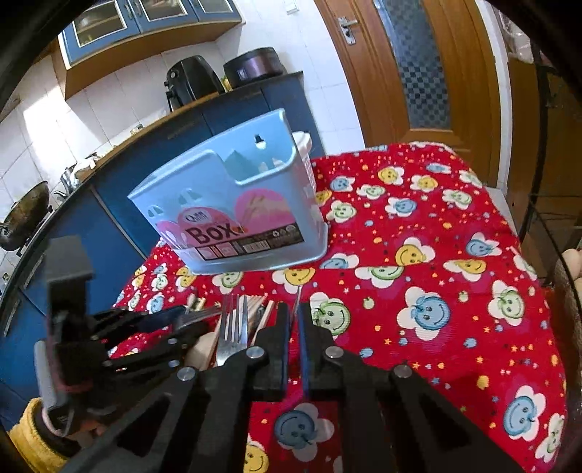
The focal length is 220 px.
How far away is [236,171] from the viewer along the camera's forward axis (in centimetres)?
21.5

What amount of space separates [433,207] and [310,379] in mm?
228

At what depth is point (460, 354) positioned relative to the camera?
0.10 m

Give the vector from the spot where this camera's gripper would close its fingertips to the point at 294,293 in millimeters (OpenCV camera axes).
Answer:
(1, -2, 58)

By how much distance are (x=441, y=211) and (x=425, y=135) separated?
112.9 centimetres

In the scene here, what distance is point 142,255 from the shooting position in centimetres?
58.6

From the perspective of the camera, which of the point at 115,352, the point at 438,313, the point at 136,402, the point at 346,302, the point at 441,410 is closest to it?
the point at 441,410

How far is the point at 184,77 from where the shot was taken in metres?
0.68

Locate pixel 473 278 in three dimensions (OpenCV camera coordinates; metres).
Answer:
(0.137, 0.019, 0.126)

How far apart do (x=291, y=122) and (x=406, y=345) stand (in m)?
1.22

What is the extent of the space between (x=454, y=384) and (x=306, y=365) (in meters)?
0.10

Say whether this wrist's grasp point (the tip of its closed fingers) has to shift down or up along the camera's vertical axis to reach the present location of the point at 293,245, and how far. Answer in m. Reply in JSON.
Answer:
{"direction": "up", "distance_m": 0.044}

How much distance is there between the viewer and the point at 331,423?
0.349 feet

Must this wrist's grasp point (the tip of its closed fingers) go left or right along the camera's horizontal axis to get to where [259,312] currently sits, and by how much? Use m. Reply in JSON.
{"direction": "left", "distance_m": 0.029}

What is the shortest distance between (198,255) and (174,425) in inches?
8.81

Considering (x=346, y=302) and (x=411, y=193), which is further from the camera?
(x=411, y=193)

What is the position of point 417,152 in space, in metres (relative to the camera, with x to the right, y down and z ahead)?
(0.200, -0.159, 0.288)

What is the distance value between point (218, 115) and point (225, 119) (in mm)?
35

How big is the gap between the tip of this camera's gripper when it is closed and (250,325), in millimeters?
66

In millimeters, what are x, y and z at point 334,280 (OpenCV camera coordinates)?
(34, 22, 176)

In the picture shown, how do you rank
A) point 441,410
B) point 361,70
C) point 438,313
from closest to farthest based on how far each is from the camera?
point 441,410 → point 438,313 → point 361,70

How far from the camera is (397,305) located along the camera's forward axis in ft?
0.47

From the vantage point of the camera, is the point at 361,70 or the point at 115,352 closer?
the point at 115,352

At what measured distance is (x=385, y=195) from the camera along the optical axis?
10.17 inches

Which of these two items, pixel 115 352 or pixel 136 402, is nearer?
pixel 136 402

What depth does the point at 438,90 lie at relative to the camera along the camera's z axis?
28.48 inches

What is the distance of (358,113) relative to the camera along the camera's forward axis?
3.468 feet
